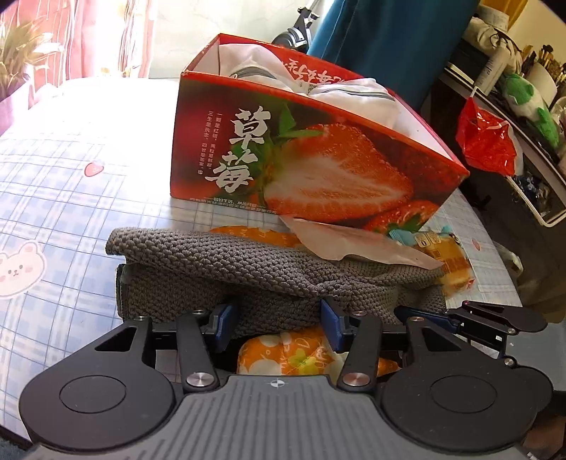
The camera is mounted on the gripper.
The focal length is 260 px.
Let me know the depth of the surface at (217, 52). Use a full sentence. In camera coordinates, the surface at (217, 52) has a depth of 11.3 in.
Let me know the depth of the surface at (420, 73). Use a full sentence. In camera coordinates, the surface at (420, 73) has a depth of 17.4 in.
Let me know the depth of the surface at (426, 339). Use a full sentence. In camera coordinates, the surface at (426, 339) has a depth of 3.1 in.
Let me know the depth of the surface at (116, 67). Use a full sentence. In camera coordinates, the surface at (116, 67) has a depth of 22.0 in.
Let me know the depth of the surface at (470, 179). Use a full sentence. In camera coordinates, the surface at (470, 179) has a depth of 32.1 in.
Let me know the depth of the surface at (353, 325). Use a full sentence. In camera coordinates, the surface at (353, 325) has a depth of 4.0 in.
